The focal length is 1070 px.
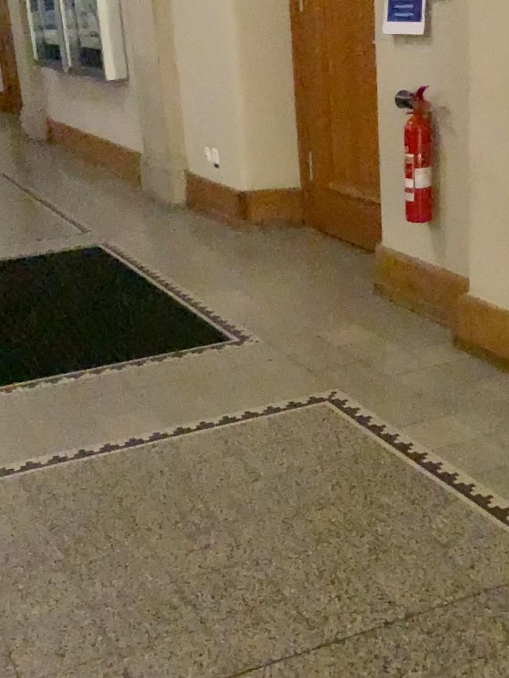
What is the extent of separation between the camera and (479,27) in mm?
3517

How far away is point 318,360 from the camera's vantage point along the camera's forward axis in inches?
156

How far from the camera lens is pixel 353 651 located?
2.21 m

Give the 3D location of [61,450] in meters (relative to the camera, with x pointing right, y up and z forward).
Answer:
(-0.59, -0.34, 3.31)

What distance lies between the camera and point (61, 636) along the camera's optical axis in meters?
2.35

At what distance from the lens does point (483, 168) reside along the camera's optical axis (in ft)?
12.0

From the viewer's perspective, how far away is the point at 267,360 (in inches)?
157

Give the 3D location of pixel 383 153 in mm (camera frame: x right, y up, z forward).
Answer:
(548, 788, 4546)

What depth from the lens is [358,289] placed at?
4.77 m

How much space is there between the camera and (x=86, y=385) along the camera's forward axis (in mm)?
3846

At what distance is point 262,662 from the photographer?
221 cm

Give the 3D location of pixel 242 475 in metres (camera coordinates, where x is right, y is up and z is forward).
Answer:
(-0.03, -0.39, 3.05)
